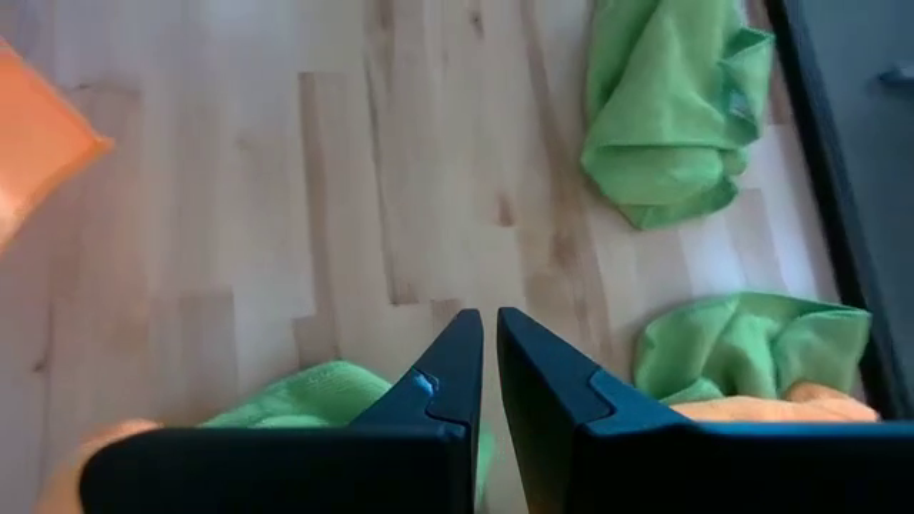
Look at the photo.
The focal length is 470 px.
**In a straight line, how far is the orange towel at pixel (52, 143) from the fingertips in cm? Write numbers in words.**
Twenty-three centimetres.

**How far ahead of the fingertips is the lime green towel at pixel (319, 399), measured along the gripper's pointing direction in cm? Write numbers in words.**
Eleven centimetres.

**which way to nudge the arm for the lime green towel at pixel (319, 399), left or right**
Left.

**how far is the lime green towel at pixel (319, 399) off the gripper line vertically in the hand cam
Answer in cm. Write numbers in words.**
Down: eleven centimetres.

